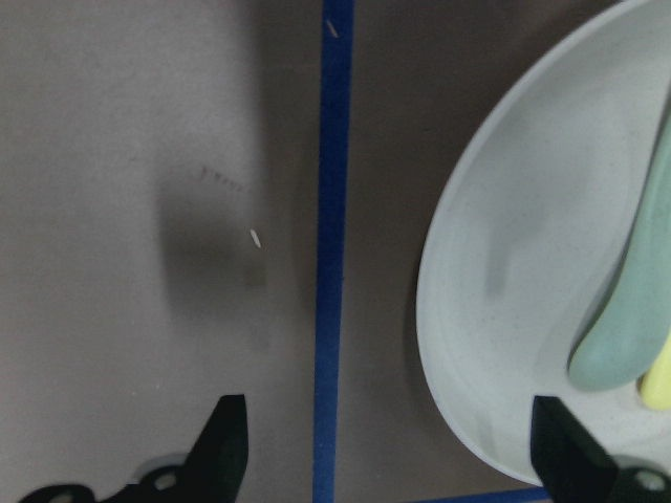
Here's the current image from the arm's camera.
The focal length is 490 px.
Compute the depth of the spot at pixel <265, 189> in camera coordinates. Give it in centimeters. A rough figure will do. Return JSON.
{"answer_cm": 17}
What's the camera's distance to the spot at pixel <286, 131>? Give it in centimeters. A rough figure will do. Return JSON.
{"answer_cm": 16}
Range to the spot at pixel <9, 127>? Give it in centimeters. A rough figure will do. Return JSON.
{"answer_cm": 15}
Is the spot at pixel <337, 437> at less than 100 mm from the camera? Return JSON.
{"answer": false}
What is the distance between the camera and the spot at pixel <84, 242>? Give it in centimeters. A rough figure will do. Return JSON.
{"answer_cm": 16}
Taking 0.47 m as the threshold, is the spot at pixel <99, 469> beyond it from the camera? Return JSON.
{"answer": false}
